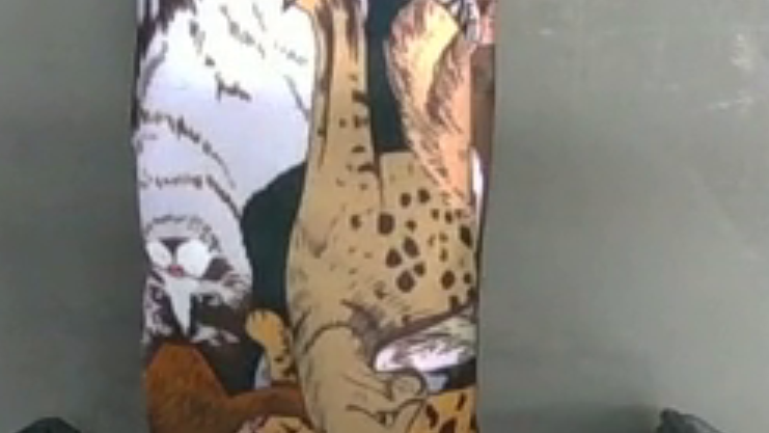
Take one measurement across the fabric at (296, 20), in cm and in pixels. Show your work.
Real span ≈ 3.4 cm
Opposite edges: (138, 20), (493, 20)
Apparent span = 493 − 138 = 355 px
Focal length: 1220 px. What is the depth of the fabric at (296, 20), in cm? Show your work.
Distance from the camera = focal length × real span / apparent span = 1220 × 3.4 / 355 = 11.7 cm
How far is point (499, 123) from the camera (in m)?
0.14
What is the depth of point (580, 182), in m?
0.14
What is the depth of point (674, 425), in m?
0.14
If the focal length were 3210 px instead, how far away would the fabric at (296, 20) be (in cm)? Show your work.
Distance from the camera = focal length × real span / apparent span = 3210 × 3.4 / 355 = 30.7 cm
